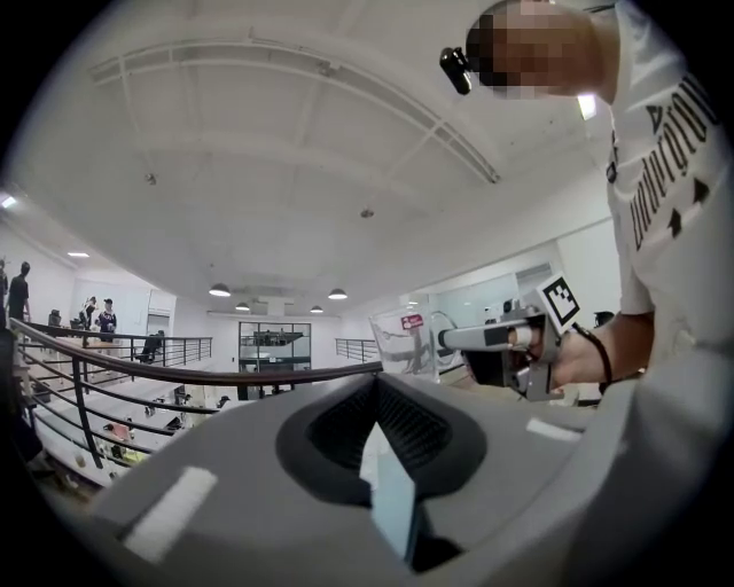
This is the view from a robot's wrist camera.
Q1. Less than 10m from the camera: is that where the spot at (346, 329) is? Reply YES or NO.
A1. YES.

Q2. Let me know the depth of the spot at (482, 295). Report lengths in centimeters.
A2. Approx. 390cm.

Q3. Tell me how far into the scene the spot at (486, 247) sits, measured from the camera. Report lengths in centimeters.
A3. Approx. 245cm.

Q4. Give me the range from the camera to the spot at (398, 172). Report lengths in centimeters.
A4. Approx. 238cm.

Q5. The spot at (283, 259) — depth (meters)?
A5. Approx. 4.52m.

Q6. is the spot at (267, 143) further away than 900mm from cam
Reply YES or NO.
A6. YES.

